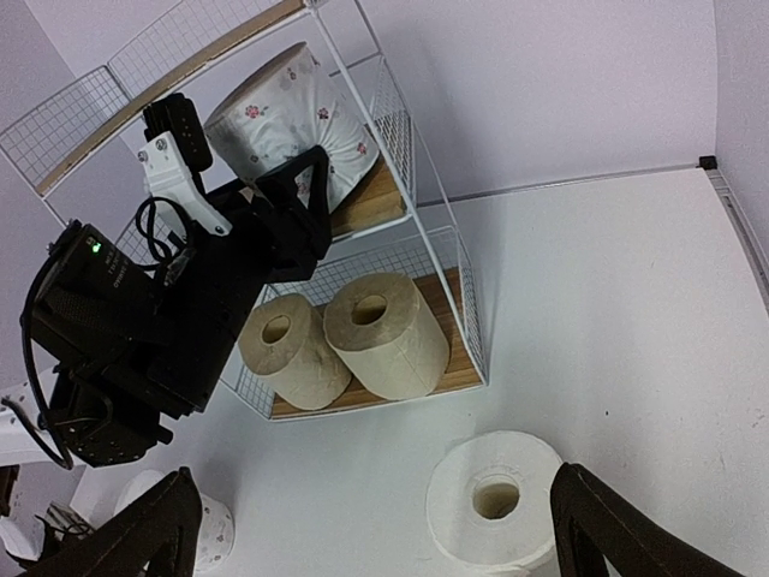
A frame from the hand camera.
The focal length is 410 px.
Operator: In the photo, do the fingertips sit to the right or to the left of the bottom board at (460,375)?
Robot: Left.
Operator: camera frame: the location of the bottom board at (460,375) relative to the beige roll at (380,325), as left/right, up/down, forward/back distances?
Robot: 0.092 m to the right, then 0.062 m down, then 0.044 m forward.
